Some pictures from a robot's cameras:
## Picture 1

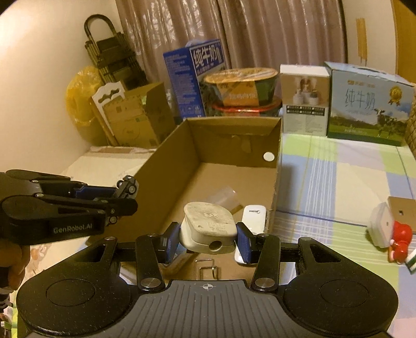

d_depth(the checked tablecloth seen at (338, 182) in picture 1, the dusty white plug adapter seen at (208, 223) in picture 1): 0.225 m.
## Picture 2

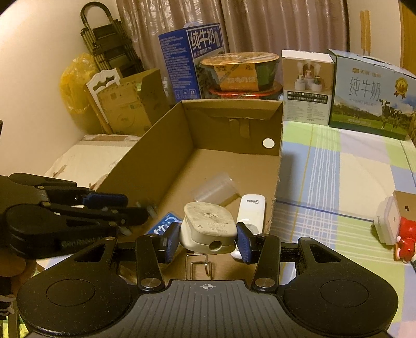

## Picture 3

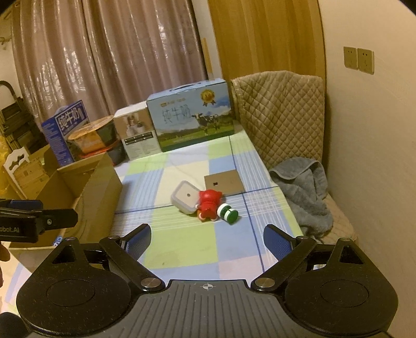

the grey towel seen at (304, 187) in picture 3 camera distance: 0.739 m.
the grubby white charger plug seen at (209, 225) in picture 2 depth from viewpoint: 0.128 m.
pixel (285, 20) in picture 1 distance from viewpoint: 0.914 m.
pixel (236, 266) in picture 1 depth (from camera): 0.285 m.
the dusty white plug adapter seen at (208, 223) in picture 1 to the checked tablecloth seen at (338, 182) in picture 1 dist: 0.363 m.
